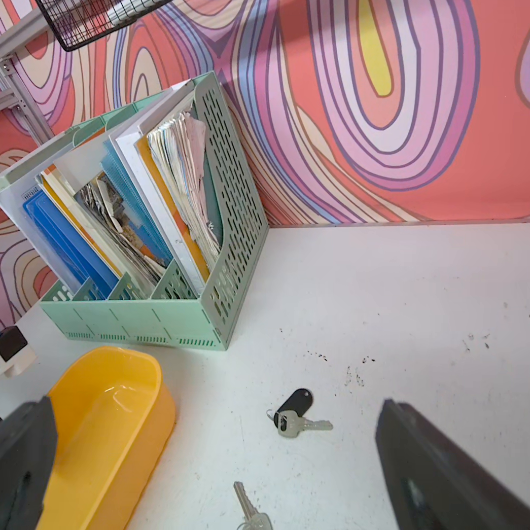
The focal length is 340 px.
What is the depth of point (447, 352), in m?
0.349
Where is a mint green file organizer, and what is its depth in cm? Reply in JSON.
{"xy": [175, 317], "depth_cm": 45.8}
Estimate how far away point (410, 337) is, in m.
0.377
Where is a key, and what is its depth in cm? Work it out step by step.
Position in the image: (293, 423)
Endpoints: (279, 424), (331, 424)
Size in pixels = 331 - 279 = 52 px
Real size ≈ 5.3 cm
Distance from the camera = focal length · real size / size in pixels = 340 · 5.3 / 52 = 34.7 cm
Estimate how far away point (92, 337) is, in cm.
58.5
